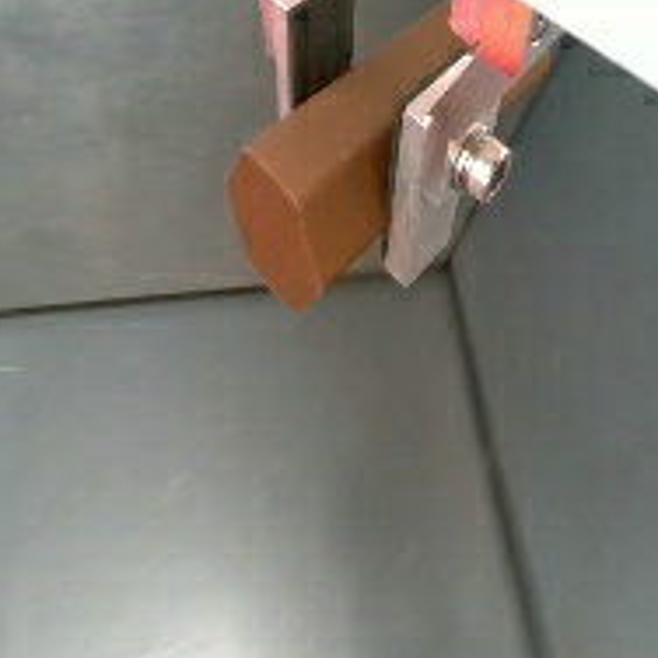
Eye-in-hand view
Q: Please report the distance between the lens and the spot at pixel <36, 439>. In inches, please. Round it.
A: It's roughly 12 inches from the lens.
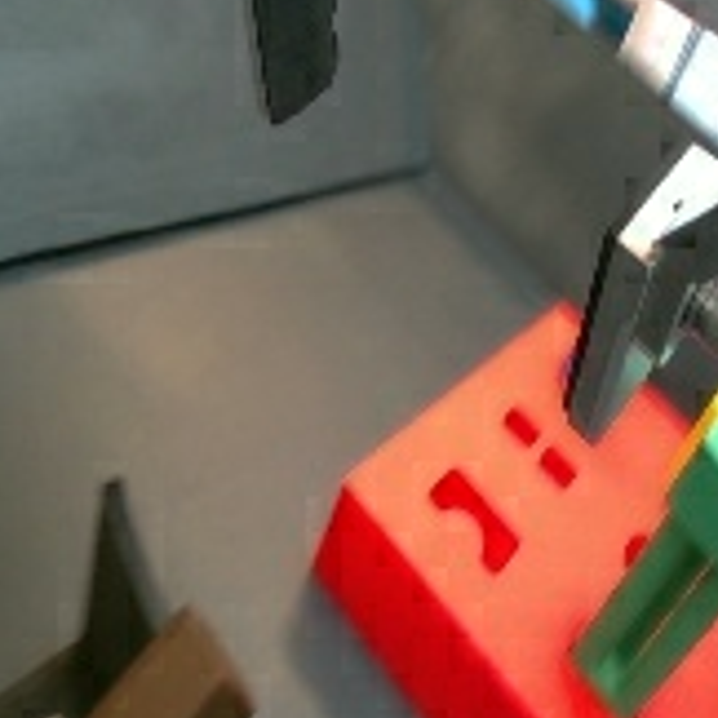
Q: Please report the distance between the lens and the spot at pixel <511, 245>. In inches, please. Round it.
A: It's roughly 23 inches from the lens.
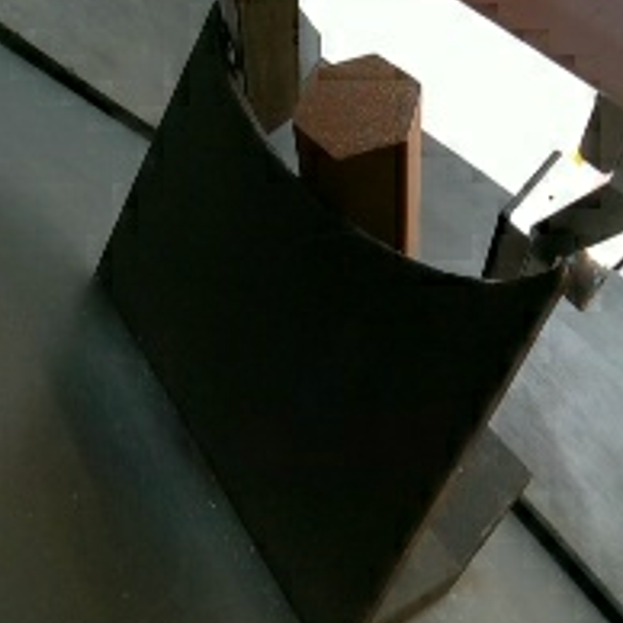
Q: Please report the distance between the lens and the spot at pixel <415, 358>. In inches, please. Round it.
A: It's roughly 4 inches from the lens.
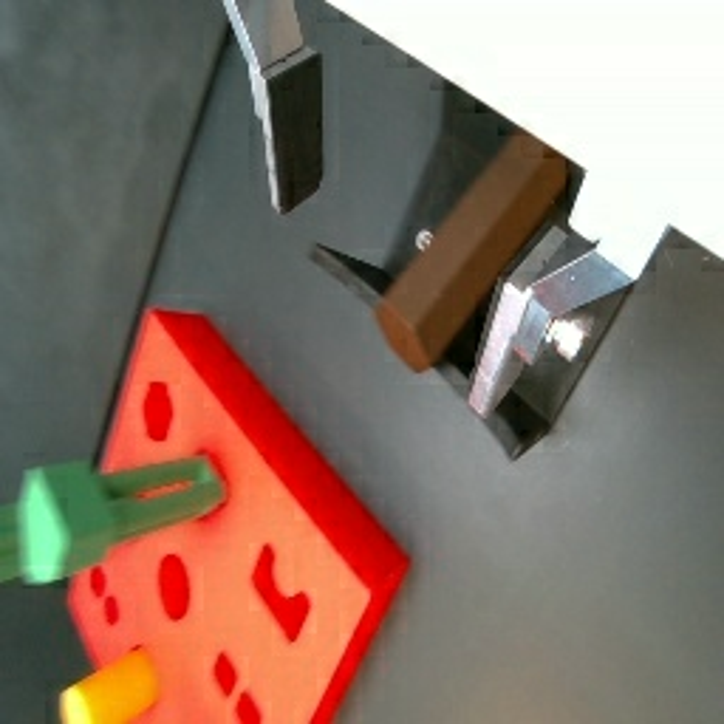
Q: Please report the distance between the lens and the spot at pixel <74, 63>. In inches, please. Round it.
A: It's roughly 13 inches from the lens.
